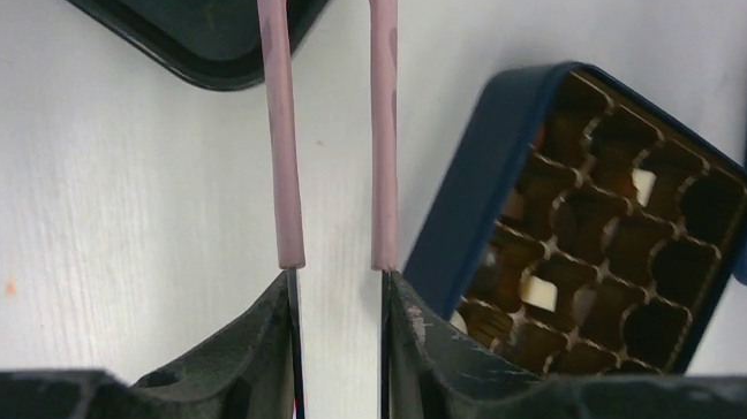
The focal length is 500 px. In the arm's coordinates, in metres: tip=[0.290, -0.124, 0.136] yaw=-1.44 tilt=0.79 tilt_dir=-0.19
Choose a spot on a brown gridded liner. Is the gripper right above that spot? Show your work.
Brown gridded liner: at (625, 254)
Going straight down, the gripper lands at: (270, 218)
Gap right in the picture: about 0.222 m
Gap up in the picture: about -0.031 m
Picture right, in the arm's axes = (cos(yaw), sin(yaw)) = (cos(-1.44), sin(-1.44)) = (0.130, -0.991)
Picture up, in the arm's axes = (-sin(yaw), cos(yaw)) = (0.991, 0.130)
Move = gap right * picture right + gap up * picture up = 0.222 * (0.130, -0.991) + (-0.031) * (0.991, 0.130) = (-0.002, -0.224) m
Target = tip + move = (0.290, -0.124) + (-0.002, -0.224) = (0.288, -0.348) m
Length of the move = sqrt((-0.002)^2 + (-0.224)^2) = 0.224 m
Lined up (within 0.02 m)? 0.224 >= 0.02, so no
